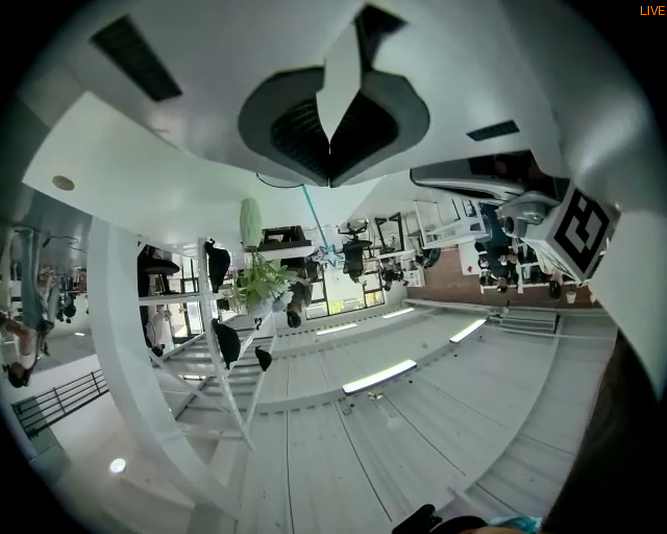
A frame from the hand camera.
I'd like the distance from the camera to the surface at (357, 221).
~345 cm.
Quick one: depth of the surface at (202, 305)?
~67 cm.
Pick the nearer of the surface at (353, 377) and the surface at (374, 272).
The surface at (353, 377).
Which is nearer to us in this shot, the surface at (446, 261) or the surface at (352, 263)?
The surface at (352, 263).
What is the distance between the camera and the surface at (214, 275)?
~74 cm.
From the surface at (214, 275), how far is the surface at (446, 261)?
~655 cm.
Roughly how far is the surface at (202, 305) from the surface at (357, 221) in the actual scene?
~327 cm.
